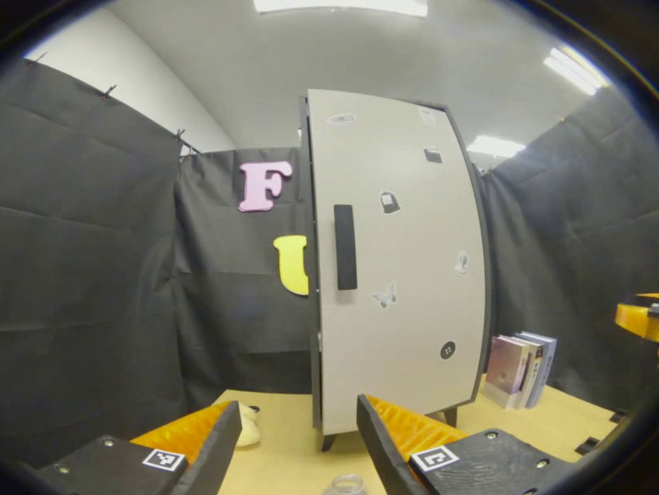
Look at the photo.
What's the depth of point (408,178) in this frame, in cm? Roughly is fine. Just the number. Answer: 13
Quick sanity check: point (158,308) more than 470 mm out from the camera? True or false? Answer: false
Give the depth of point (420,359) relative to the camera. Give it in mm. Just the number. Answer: 113
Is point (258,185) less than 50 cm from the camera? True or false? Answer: true
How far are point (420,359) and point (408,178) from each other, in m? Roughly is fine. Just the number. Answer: 0.10
